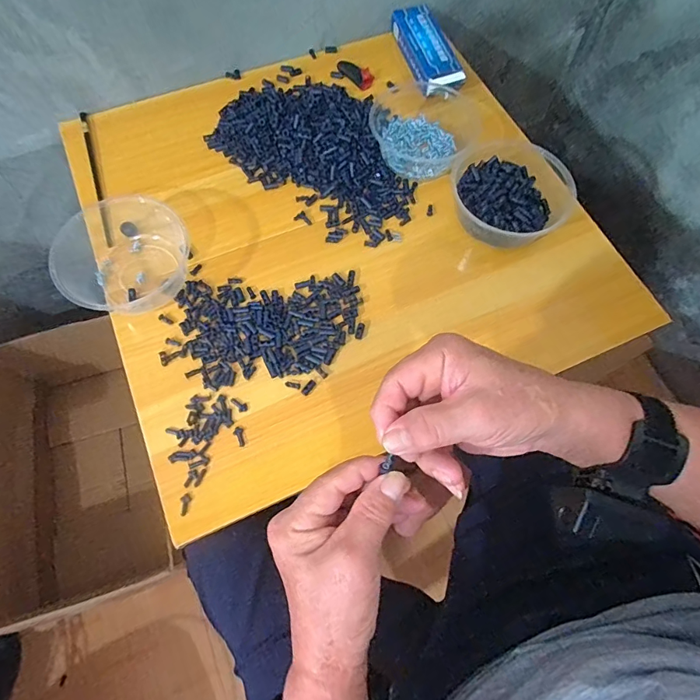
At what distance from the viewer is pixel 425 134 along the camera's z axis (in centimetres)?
58.9

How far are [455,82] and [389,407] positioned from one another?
1.778 ft

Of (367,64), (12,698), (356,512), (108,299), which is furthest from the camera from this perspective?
(12,698)

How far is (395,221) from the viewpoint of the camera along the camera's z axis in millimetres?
555

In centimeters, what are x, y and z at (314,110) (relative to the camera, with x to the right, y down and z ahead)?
(-4.7, -32.0, 59.2)

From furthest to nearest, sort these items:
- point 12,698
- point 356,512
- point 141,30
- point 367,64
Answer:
point 12,698 → point 367,64 → point 141,30 → point 356,512

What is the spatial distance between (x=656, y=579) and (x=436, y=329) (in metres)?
0.31

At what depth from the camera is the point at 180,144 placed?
597 mm

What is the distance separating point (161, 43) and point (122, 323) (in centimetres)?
38.4

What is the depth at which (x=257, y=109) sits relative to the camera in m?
0.59

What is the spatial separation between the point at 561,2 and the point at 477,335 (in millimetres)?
676

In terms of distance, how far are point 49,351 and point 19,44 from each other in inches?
22.95

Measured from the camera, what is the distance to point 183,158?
58.9 cm

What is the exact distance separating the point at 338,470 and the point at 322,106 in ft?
1.69

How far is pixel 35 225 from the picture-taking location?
0.74 metres

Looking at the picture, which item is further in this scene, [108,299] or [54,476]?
[54,476]

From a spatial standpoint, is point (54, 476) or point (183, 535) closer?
point (183, 535)

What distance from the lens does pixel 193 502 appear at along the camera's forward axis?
0.44 m

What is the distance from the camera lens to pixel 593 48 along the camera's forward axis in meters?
0.81

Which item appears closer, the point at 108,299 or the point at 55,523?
the point at 108,299

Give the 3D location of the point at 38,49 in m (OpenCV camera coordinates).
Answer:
(-0.376, -0.363, 0.535)

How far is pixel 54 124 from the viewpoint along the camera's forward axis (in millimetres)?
610

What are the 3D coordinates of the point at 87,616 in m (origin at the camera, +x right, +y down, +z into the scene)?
(-0.502, 0.510, 0.848)
